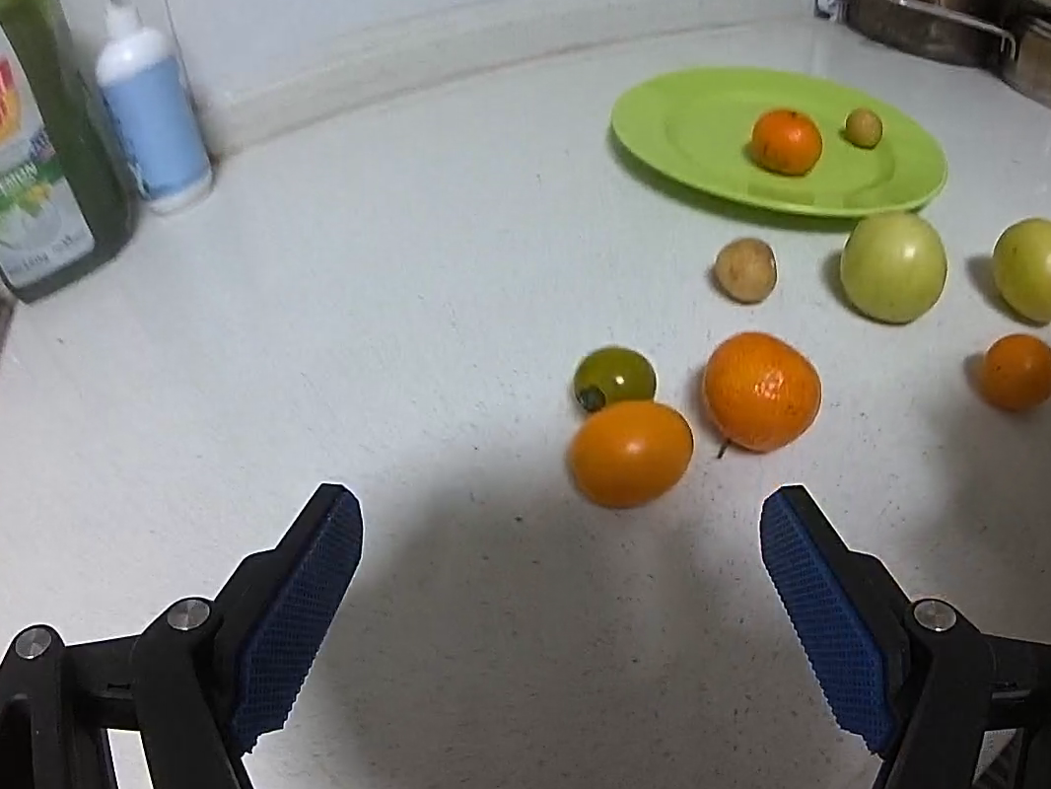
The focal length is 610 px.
**Question:** Do you know how wide the small brown fruit at x=745, y=264 is? A rough figure will do.
**Answer:** Around 3 centimetres across.

**Question:** Which of these two is further from the camera: the small brown fruit at x=745, y=264, the large bumpy orange at x=762, y=390?
**Answer:** The small brown fruit sits farther back.

